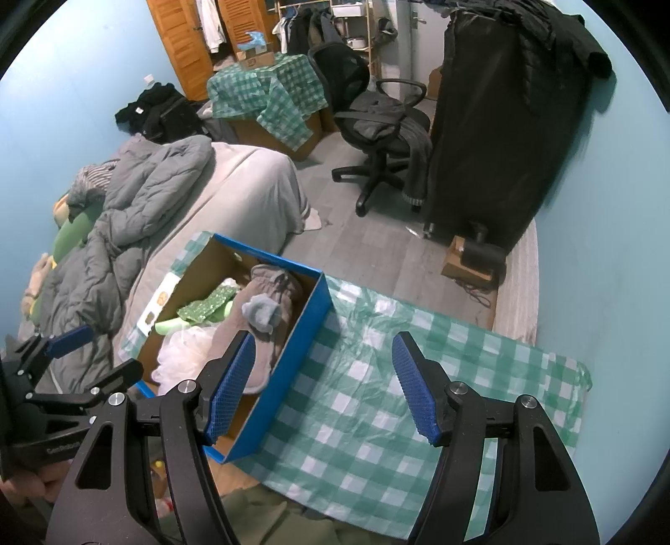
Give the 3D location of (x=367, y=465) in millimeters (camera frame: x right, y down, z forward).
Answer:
(67, 299, 312)

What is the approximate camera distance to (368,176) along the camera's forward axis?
150.8 cm

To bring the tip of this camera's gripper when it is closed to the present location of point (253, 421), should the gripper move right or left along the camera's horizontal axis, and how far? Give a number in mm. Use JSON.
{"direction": "left", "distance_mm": 94}

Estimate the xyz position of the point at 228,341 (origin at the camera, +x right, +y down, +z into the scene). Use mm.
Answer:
(-131, 96, 329)

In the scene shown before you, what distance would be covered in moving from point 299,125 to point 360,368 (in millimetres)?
1508

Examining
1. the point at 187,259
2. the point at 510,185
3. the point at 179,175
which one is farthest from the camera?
the point at 179,175

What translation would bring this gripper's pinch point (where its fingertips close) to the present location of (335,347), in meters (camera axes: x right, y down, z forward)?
(0.018, 0.089, 0.290)

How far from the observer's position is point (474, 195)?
2.966 ft

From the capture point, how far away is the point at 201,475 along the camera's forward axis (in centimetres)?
4.5

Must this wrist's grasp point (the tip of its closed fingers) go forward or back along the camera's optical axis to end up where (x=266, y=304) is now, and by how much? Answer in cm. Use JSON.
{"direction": "forward", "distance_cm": 19.3}

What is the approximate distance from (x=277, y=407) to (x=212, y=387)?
13.47 inches

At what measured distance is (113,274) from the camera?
2.633ft

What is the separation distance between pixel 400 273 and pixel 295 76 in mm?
1417

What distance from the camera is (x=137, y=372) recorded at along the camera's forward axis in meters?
0.142

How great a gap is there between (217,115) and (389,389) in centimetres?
196.5

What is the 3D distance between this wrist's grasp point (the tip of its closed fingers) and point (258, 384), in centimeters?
20.6

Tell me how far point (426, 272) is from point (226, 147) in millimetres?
1267

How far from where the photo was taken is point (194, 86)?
1.745 metres

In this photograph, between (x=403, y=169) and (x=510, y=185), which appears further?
(x=403, y=169)

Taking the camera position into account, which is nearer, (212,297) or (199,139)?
(212,297)

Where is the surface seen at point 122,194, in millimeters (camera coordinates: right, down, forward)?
(-963, -369, 913)

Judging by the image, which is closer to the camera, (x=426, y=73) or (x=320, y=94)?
(x=320, y=94)

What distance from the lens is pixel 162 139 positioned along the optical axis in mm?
1432

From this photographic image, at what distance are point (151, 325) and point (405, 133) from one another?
1.196m

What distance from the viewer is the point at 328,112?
179.9 cm

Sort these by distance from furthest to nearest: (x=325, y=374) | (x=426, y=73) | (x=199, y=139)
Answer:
(x=426, y=73) > (x=199, y=139) > (x=325, y=374)

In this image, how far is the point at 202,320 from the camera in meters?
0.381
